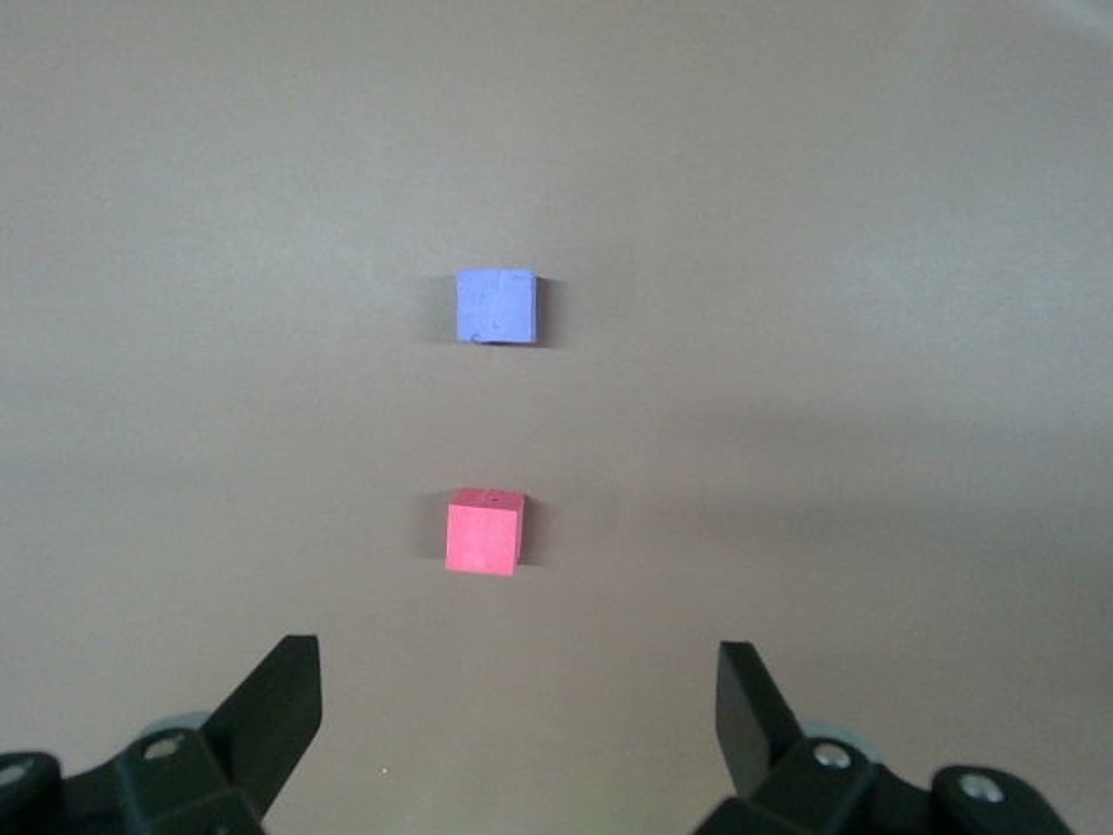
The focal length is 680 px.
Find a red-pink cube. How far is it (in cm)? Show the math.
Position in the image: (484, 517)
Endpoints: (480, 573), (488, 490)
Size in the image = √((488 - 480)² + (573 - 490)²) = 83 px
Physical size ≈ 7.5 cm
Depth = focal length · physical size / size in the image = 680 · 7.5 / 83 = 61.4 cm
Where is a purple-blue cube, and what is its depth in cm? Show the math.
Position in the image: (496, 300)
Endpoints: (458, 305), (536, 305)
Size in the image = 536 - 458 = 78 px
Physical size ≈ 6.4 cm
Depth = focal length · physical size / size in the image = 680 · 6.4 / 78 = 55.8 cm
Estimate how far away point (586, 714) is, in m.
0.67
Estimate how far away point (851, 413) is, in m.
0.61
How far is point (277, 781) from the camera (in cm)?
12.7
